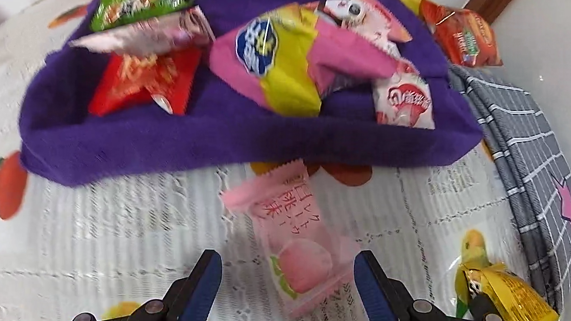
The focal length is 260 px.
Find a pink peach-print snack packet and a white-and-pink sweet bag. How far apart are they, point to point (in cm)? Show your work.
Pink peach-print snack packet: at (292, 232), depth ≈ 12.7 cm
White-and-pink sweet bag: at (404, 99), depth ≈ 18.3 cm
Gap across the image ≈ 12.9 cm
Depth gap = 18.3 - 12.7 = 5.6 cm
Total distance = √(gap across the image² + depth gap²) = √(12.9² + 5.6²) = 14.1 cm
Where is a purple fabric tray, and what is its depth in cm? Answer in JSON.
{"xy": [207, 144], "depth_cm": 12.6}
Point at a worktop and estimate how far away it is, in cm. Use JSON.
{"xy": [79, 232], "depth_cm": 11.5}
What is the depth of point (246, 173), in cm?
15.1
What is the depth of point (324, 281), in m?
0.121
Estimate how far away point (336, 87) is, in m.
0.166
